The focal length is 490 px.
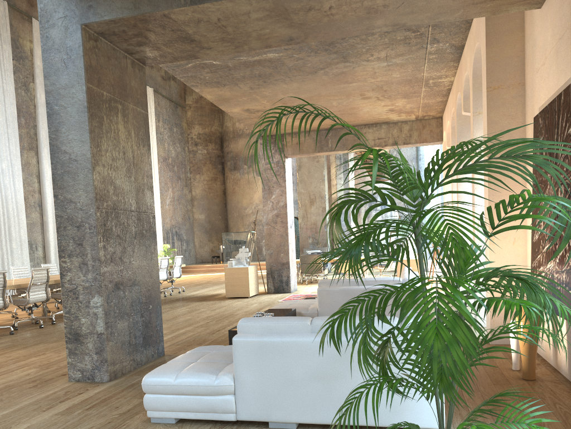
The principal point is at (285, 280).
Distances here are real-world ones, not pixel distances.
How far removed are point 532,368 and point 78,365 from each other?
4.08 m

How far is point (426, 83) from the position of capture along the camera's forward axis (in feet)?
27.7

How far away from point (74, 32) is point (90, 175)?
1279 mm

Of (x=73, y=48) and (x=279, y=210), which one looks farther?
(x=279, y=210)

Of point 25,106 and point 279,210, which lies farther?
point 25,106

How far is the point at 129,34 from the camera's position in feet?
15.2

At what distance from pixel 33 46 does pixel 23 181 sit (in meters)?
4.38

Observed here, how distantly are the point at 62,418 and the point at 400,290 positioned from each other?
2.98 m

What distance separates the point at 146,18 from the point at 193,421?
346 cm

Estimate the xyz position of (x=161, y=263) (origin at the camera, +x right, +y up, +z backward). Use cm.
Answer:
(-317, 43, -1258)

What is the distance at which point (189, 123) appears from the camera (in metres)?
26.8

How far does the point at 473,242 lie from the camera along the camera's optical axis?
1734 millimetres

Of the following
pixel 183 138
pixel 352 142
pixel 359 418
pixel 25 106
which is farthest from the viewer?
pixel 183 138

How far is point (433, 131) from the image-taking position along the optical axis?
10986 millimetres

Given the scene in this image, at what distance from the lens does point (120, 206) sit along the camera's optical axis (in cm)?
491

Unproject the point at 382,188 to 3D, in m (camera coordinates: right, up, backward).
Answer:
(0.39, 0.37, -1.96)

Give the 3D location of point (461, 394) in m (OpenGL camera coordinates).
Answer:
(1.37, -0.88, -3.80)

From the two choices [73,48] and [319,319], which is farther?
[73,48]

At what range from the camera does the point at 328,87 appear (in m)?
8.40

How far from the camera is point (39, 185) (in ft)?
51.6

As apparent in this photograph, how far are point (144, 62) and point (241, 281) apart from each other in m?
6.52

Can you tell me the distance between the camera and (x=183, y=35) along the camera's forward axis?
4706mm

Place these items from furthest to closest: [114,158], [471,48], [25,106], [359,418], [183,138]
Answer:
[183,138]
[25,106]
[471,48]
[114,158]
[359,418]
